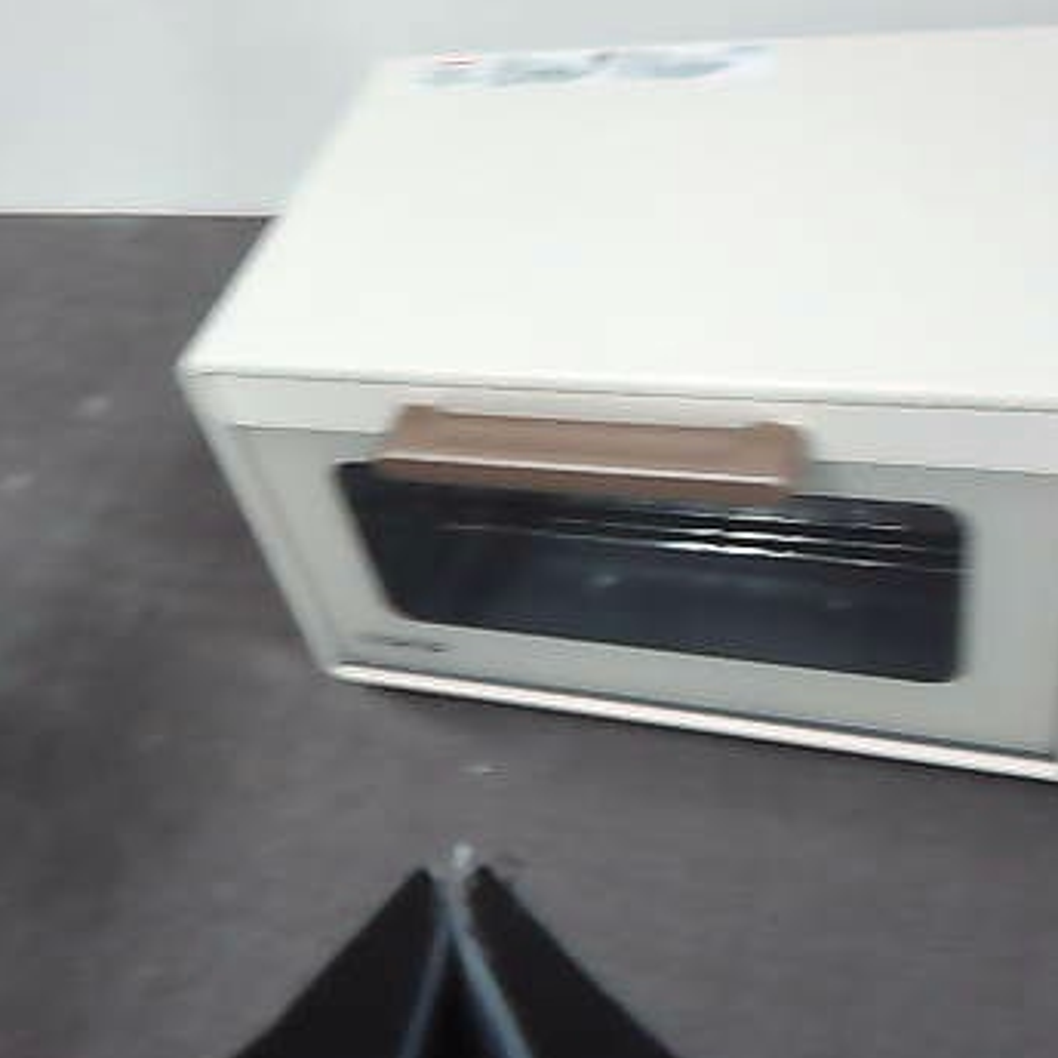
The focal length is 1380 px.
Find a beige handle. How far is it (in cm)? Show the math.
Position in the image: (702, 465)
Edges: (383, 447), (801, 466)
Apparent size = sqrt((801 - 383)^2 + (466 - 447)^2) = 418 px
Physical size ≈ 13.0 cm
Distance = focal length * physical size / apparent size = 1380 * 13.0 / 418 = 42.9 cm
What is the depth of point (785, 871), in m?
0.525
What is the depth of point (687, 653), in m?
0.520
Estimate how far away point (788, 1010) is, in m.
0.489
